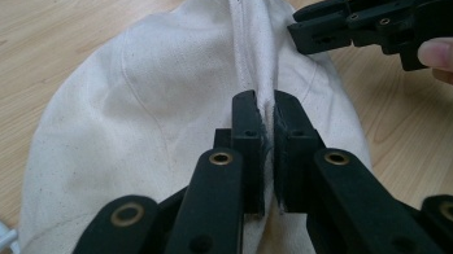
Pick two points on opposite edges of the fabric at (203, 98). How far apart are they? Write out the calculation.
True size ≈ 19.9 cm
Edges: (32, 147), (332, 63)
Apparent size = √((332 - 32)² + (147 - 63)²) = 312 px
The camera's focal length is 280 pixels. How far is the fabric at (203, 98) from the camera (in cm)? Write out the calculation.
Depth = focal length × true size / apparent size = 280 × 19.9 / 312 = 17.9 cm
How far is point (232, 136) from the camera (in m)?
0.08
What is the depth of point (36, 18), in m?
0.26
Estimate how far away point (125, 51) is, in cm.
17.1
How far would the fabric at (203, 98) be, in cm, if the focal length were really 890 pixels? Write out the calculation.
Depth = focal length × true size / apparent size = 890 × 19.9 / 312 = 56.8 cm
